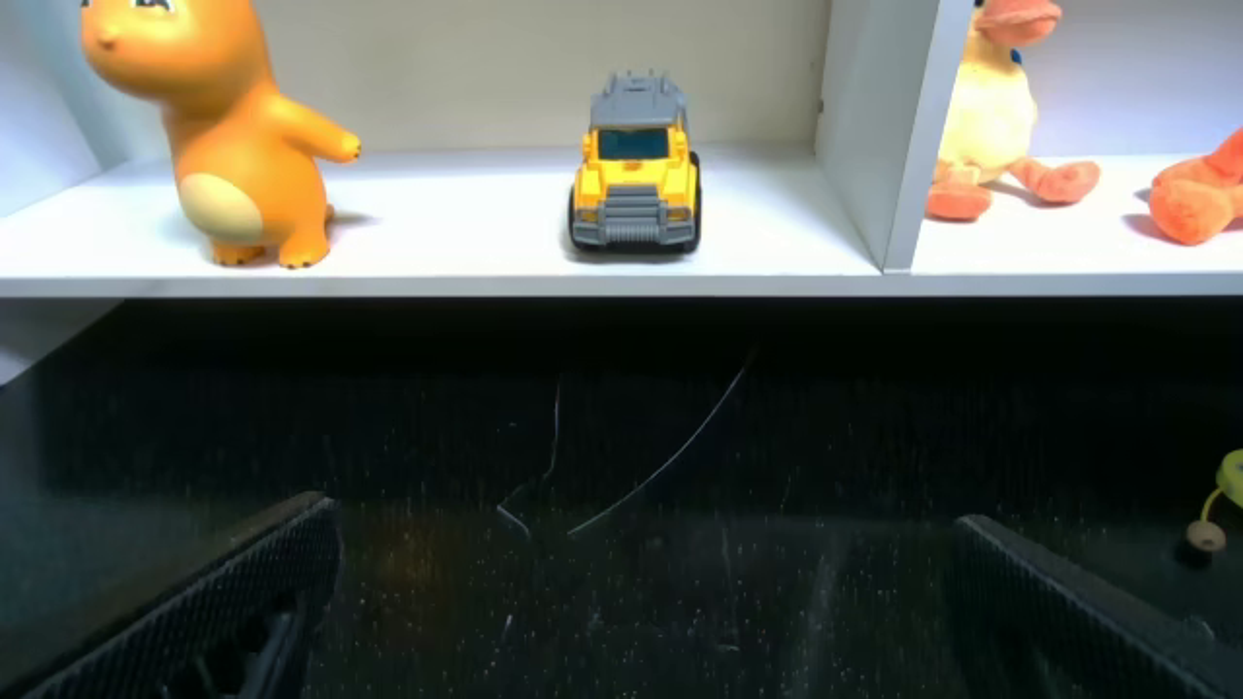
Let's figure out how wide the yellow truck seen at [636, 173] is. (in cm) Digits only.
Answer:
5.4
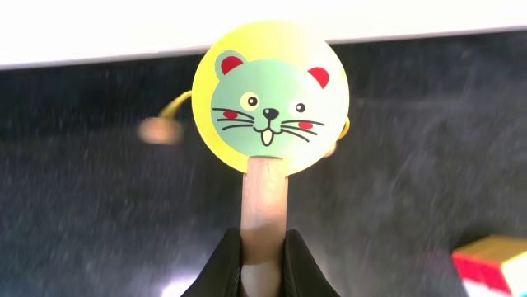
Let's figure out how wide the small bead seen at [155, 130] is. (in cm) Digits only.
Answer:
2.4
